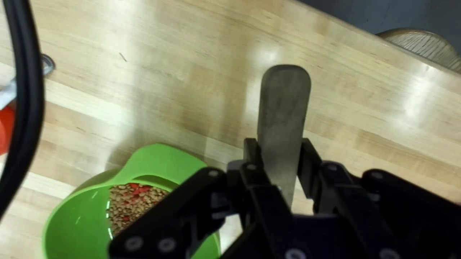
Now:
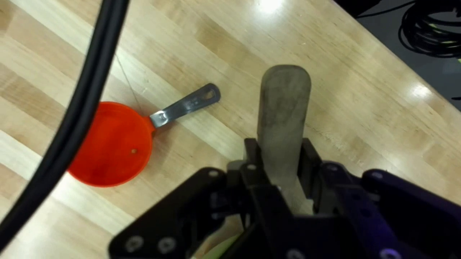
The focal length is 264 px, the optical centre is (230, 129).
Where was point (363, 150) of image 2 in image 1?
[205, 76]
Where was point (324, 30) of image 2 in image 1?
out of view
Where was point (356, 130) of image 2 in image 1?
[192, 58]
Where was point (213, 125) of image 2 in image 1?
[58, 90]
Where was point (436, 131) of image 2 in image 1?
[280, 36]
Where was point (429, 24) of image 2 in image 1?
out of view
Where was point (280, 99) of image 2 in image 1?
moved
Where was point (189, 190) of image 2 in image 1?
on the gripper
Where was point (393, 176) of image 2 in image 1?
on the gripper
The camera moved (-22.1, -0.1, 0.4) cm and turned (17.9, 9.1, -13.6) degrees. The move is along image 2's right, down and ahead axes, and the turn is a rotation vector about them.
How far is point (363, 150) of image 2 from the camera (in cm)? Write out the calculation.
In image 1: (205, 76)
Lens distortion: small
Corrected for the turn = (205, 76) rotated by (-17.9, -9.1, 13.6) degrees = (166, 149)
Parallax in x = 166 - 363 = -197 px
Pixels from centre = 166 - 230 = -64 px
Depth = (focal length · move right - pixels from centre · move ahead) / parallax = (264 · (-22.1) - (-64) · 0.4) / (-197) = (-5834.4 - (-25.6)) / (-197) = -5808.8 / (-197) = 29.5 cm
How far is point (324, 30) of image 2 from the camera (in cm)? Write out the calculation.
In image 1: out of view, so can't triangulate
Estimated depth ≈ 28.3 cm
